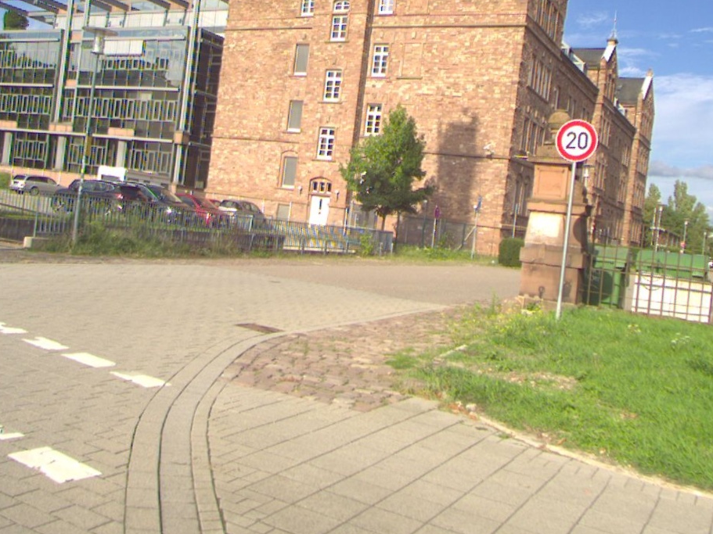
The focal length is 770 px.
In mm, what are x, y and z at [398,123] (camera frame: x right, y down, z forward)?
(2252, -7443, 41329)

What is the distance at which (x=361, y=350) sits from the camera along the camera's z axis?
8.84m

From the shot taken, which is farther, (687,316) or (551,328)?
(687,316)

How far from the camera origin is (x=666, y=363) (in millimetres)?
9102

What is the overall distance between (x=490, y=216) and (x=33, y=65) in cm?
4302

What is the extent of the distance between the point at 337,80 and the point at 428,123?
23.4 ft

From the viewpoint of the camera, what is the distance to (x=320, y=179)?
51112 mm

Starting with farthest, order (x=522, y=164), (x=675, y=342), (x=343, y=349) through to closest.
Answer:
(x=522, y=164) → (x=675, y=342) → (x=343, y=349)

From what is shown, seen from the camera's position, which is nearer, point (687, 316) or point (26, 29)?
point (687, 316)

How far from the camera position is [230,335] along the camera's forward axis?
8.82 meters

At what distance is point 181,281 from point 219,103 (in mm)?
44978

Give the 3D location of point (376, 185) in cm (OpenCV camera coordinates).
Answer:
(103, -407, 3975)

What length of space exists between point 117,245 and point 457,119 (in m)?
32.8

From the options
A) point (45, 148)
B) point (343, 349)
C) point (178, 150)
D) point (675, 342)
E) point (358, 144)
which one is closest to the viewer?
point (343, 349)

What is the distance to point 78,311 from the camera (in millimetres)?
8742

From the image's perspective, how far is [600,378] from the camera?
26.5 ft

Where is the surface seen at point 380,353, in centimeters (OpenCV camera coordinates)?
(27, 93, 886)

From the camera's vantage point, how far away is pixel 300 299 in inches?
505

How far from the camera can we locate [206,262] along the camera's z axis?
731 inches

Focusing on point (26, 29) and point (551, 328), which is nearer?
point (551, 328)

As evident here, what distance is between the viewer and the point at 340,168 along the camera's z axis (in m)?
41.9

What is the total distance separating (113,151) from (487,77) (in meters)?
31.4

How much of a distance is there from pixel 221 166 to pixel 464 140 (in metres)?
18.5
